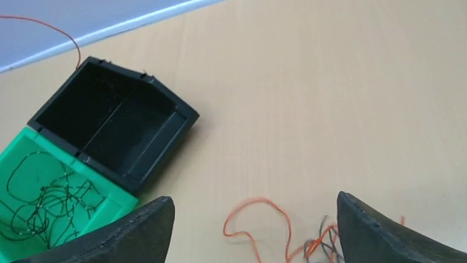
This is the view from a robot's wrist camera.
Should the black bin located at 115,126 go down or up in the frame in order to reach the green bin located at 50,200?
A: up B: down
B

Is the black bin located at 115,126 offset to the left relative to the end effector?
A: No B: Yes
B

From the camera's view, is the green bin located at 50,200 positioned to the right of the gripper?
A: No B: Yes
A

